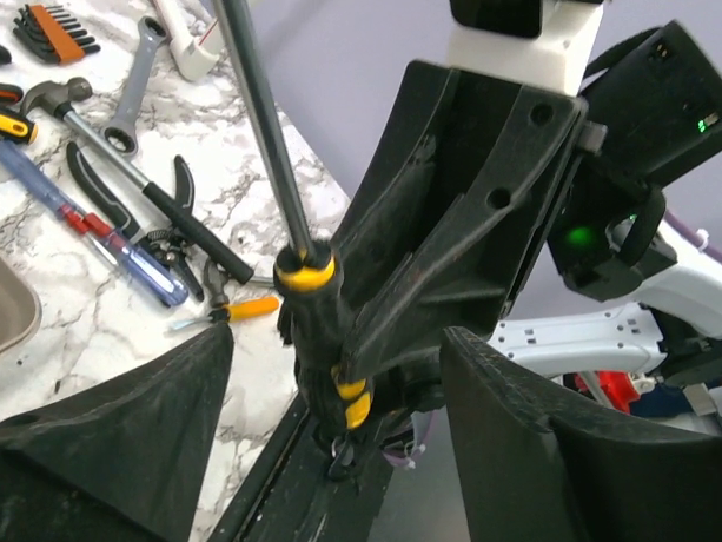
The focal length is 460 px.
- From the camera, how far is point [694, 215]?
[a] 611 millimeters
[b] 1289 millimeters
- a
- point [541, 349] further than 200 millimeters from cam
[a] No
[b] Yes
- b
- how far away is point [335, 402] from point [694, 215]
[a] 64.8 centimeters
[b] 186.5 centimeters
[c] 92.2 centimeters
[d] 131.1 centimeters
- a
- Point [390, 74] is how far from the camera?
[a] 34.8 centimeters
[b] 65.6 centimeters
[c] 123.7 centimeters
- b
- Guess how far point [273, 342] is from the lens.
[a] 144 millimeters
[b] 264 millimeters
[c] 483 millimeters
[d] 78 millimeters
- c
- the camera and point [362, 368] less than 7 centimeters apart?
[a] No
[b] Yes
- a
